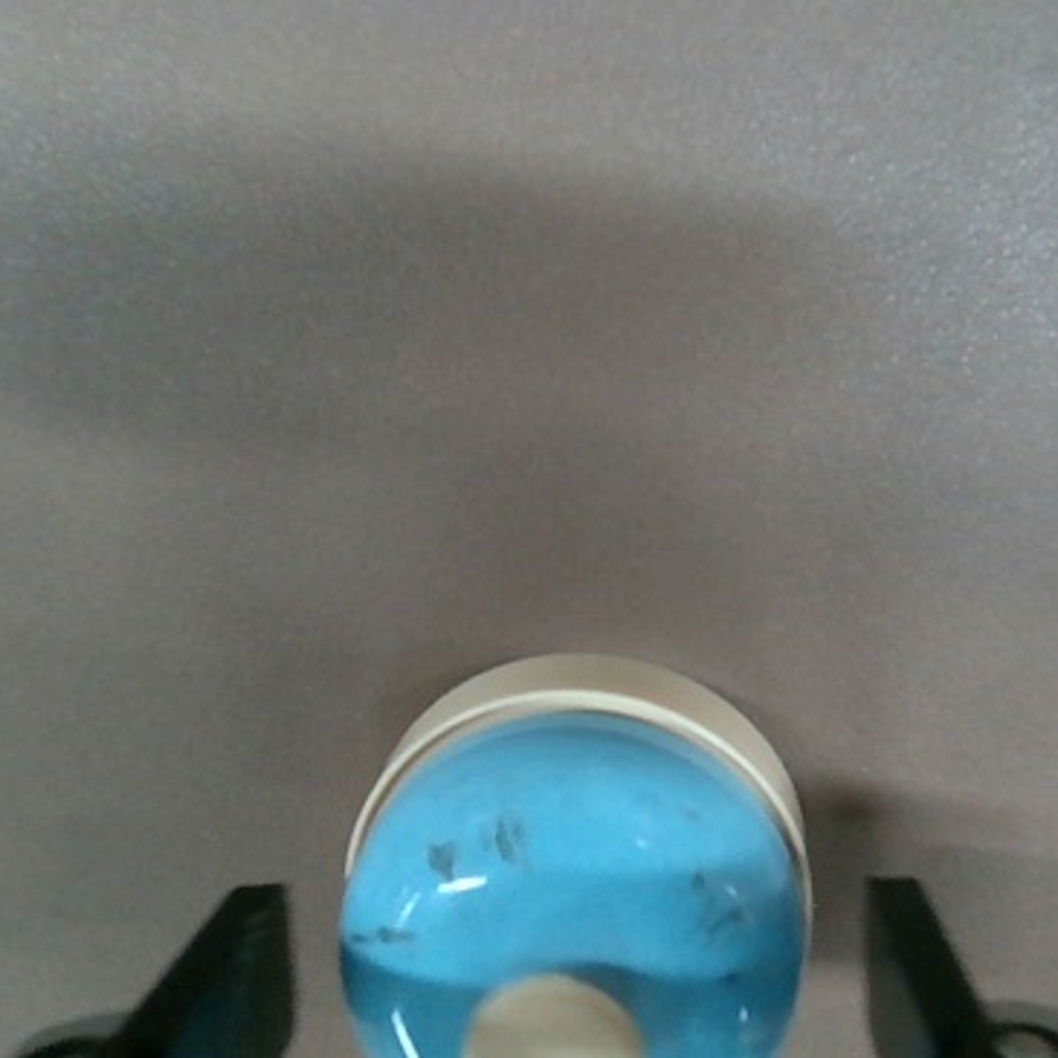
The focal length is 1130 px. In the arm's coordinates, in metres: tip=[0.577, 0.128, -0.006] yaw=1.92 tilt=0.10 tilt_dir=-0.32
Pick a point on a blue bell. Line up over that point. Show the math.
Blue bell: pixel (575, 969)
Where the gripper would land: (576, 914)
Offset right in the picture ≈ 0.005 m
Offset up in the picture ≈ 0.016 m, ignoring height (the point only appears below the landing spot because of the viewpoint)
Picture right, in the arm's axes = (cos(yaw), sin(yaw)) = (cos(1.92), sin(1.92)) = (-0.342, 0.940)
Picture up, in the arm's axes = (-sin(yaw), cos(yaw)) = (-0.940, -0.342)
Move = offset right × picture right + offset up × picture up = 0.005 × (-0.342, 0.940) + 0.016 × (-0.940, -0.342) = (-0.017, -0.001) m
New position = tip + move = (0.577, 0.128) + (-0.017, -0.001) = (0.560, 0.127) m
Distance to move = √((-0.017)² + (-0.001)²) = 0.017 m
Lined up to begin with (within 0.02 m)? 0.017 < 0.02, so yes
